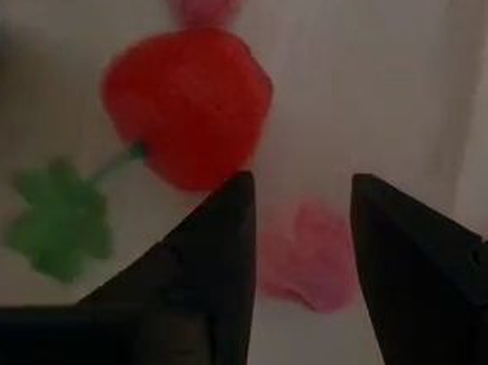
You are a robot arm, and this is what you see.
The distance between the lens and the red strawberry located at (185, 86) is 0.120 m.
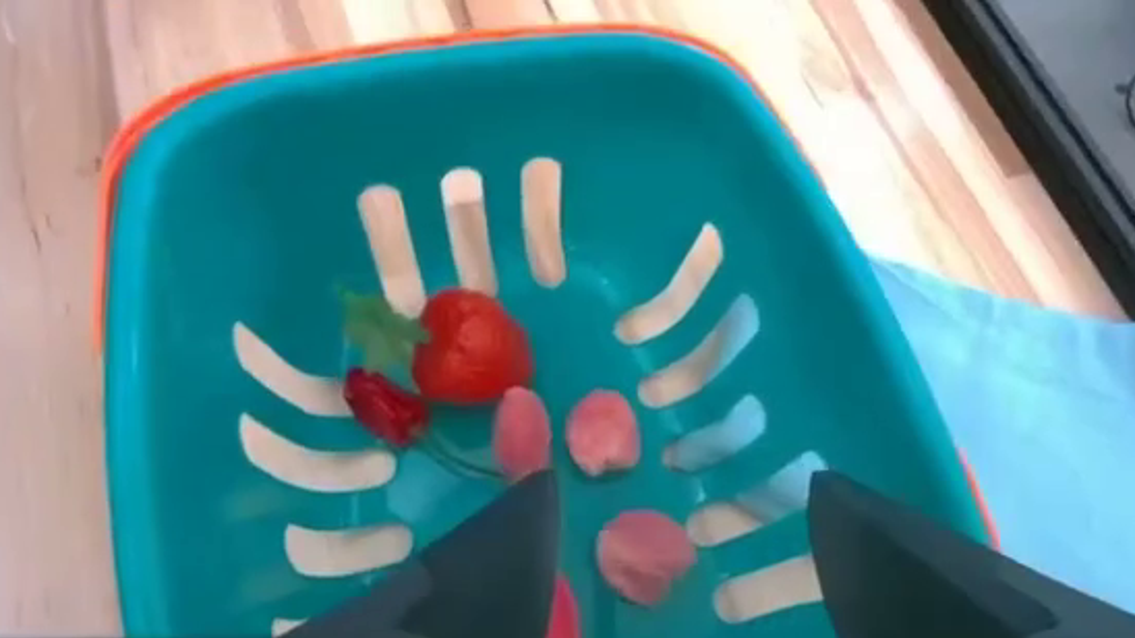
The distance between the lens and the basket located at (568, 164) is 0.224 m.
